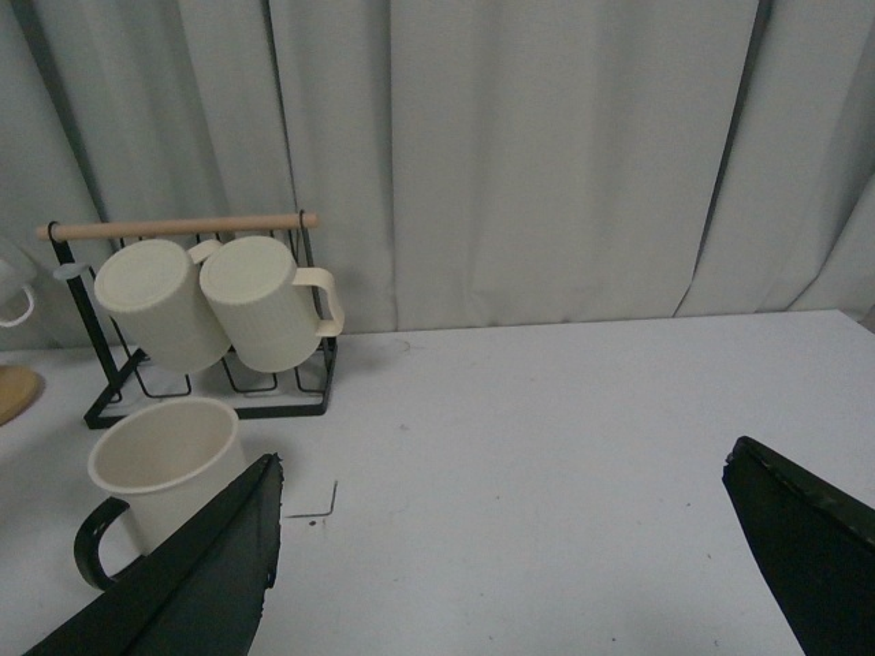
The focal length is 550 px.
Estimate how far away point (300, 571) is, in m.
0.374
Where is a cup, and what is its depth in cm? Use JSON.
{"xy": [253, 283], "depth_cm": 42.1}
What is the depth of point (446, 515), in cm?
41.2
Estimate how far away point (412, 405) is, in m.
0.528
